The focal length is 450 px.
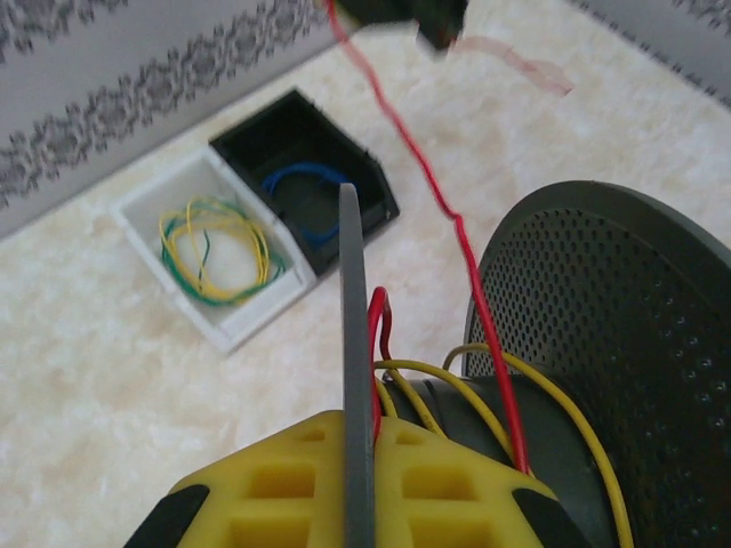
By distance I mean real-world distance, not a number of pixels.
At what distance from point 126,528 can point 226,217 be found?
319 mm

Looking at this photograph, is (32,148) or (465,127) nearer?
(32,148)

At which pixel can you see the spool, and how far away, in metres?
(605,343), 0.107 metres

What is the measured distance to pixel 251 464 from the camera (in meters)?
0.07

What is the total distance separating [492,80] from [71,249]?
1.901 ft

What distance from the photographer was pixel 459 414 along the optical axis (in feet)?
0.39

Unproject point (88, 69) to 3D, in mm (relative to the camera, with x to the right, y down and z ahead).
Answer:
(-268, -208, 443)

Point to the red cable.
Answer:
[427, 169]

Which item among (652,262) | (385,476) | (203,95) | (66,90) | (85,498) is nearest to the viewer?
(385,476)

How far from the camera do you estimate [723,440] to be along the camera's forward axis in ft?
0.26

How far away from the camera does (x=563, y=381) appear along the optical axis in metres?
0.13

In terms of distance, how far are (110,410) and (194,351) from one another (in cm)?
9.7

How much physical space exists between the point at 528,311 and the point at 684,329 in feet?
0.20

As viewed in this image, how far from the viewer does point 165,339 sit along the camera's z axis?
46.9 cm

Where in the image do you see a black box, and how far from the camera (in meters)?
(246, 137), 0.495 meters

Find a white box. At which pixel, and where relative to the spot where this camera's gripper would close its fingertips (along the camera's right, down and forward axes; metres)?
(160, 217), offset (-0.214, -0.099, 0.390)

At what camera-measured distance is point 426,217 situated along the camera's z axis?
0.53 m

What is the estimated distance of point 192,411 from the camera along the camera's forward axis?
0.44 m

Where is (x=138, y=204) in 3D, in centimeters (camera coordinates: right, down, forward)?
(-22.2, -7.4, 45.3)

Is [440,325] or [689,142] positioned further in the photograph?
[689,142]

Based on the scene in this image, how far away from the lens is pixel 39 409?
43.9 cm
